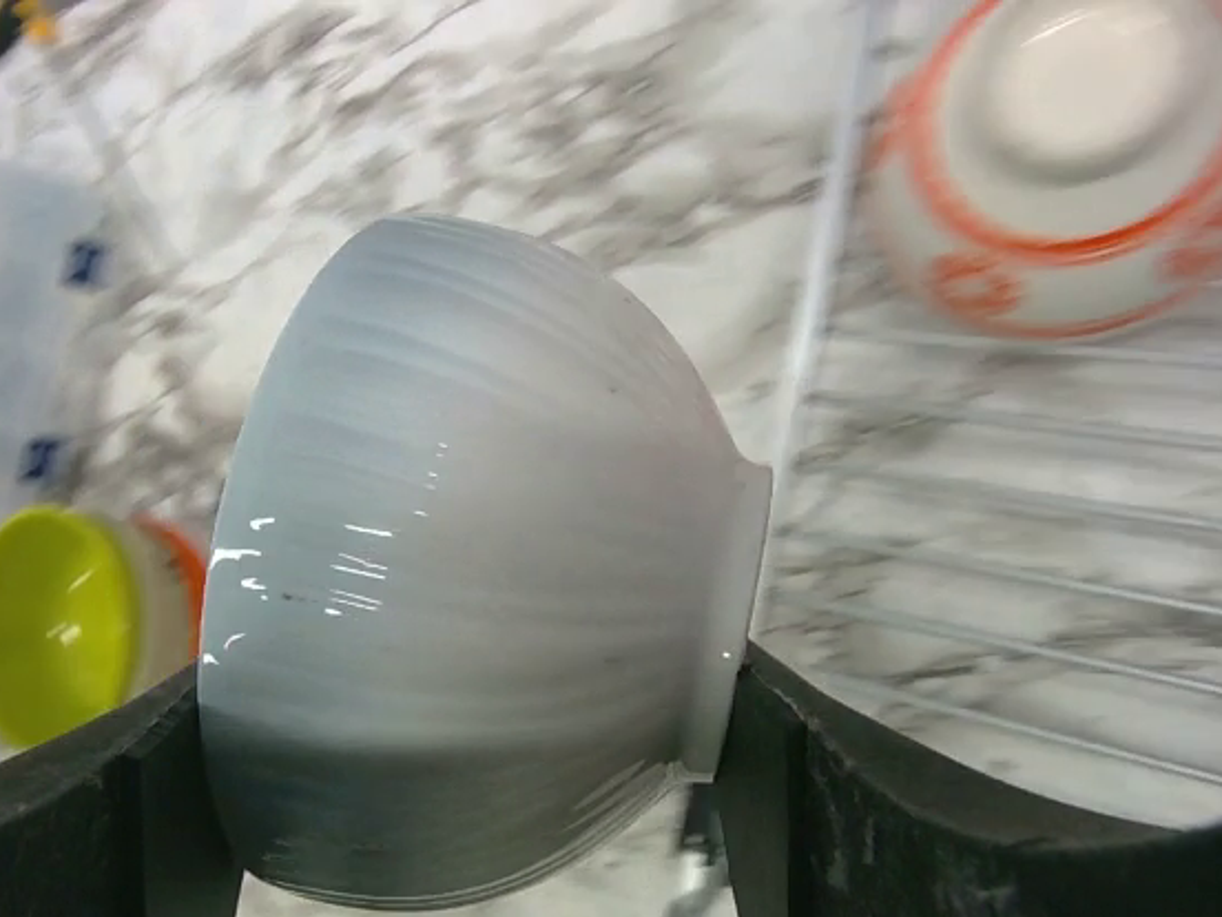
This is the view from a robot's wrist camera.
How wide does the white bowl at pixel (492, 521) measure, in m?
around 0.072 meters
